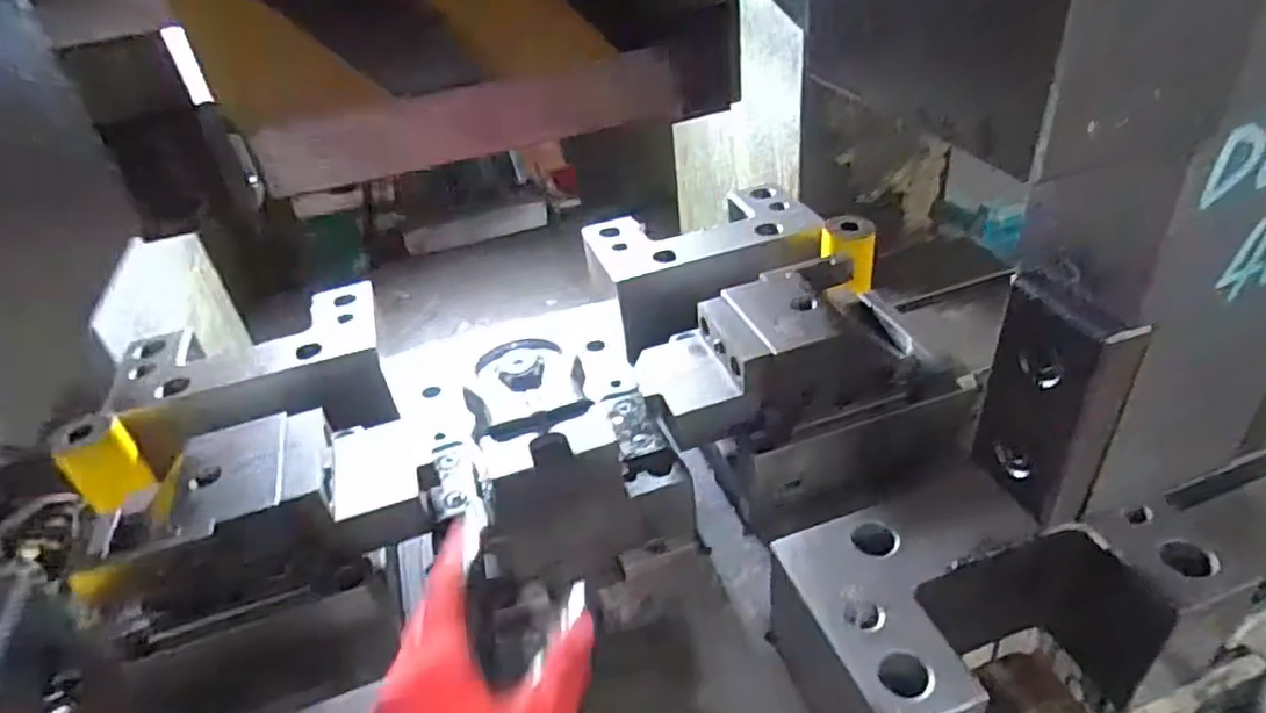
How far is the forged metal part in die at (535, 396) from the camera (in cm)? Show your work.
Opposite edges: (465, 401), (584, 373)
True size ≈ 9.7 cm
Size in pixels = sqrt((584 - 465)^2 + (401 - 373)^2) = 122 px
Focal length ≈ 740 px
Depth = focal length * true size / size in pixels = 740 * 9.7 / 122 = 58.8 cm
